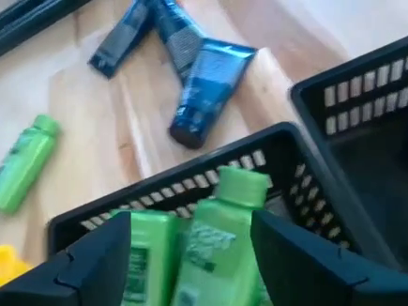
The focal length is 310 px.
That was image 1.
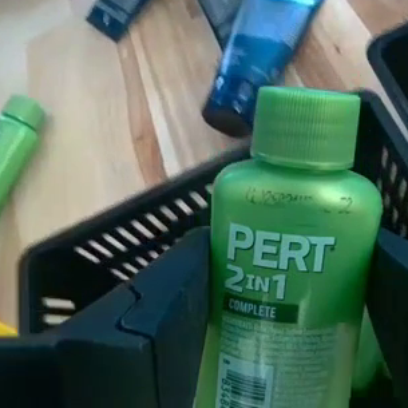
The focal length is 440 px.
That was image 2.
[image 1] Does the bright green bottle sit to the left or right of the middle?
left
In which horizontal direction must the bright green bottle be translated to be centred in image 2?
left
